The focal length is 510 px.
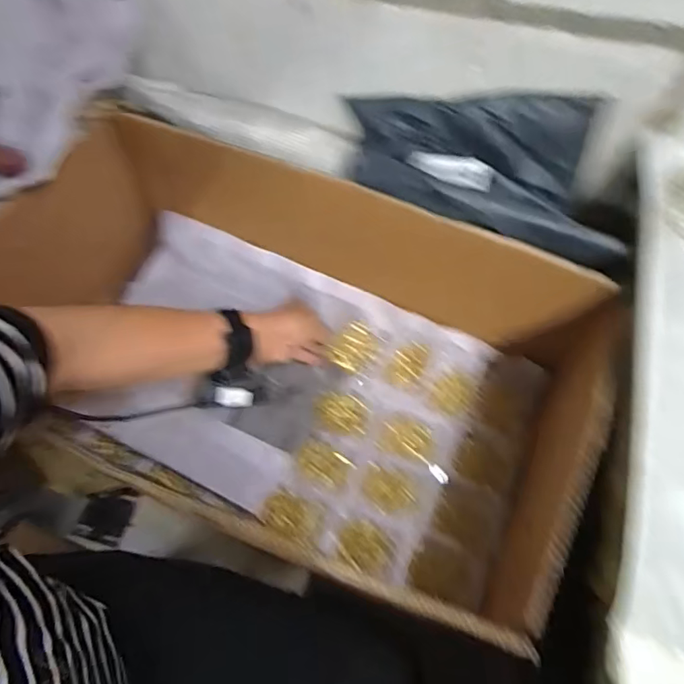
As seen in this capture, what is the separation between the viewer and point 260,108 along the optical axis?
0.634 m

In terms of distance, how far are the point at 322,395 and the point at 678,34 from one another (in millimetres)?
499

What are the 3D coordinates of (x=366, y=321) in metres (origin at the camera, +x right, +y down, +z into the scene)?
(0.034, -0.027, 0.692)

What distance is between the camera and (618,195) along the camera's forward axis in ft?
1.862

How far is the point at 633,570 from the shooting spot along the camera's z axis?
1.110 ft

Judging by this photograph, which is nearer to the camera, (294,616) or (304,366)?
(294,616)

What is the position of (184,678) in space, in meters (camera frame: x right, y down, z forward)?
(-0.163, 0.349, 0.530)

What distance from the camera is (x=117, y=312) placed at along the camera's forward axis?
441mm

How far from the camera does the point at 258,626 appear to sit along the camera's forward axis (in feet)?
1.871

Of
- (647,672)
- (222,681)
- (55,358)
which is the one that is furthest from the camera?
(222,681)

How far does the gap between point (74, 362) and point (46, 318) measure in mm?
39

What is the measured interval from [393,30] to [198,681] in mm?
691

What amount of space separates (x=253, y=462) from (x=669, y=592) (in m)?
0.421

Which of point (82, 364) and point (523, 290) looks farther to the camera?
point (523, 290)

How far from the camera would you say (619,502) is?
36.8 centimetres

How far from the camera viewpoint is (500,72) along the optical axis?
0.510 m

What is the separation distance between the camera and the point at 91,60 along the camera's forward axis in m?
0.548

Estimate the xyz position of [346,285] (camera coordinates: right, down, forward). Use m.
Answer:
(0.006, -0.075, 0.687)

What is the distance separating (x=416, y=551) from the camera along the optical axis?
1.792ft

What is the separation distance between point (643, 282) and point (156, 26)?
581mm

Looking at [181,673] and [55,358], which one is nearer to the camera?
[55,358]

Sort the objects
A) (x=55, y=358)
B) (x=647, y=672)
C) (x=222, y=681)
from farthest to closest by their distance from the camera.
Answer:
1. (x=222, y=681)
2. (x=55, y=358)
3. (x=647, y=672)

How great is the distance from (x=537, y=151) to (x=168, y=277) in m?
0.499
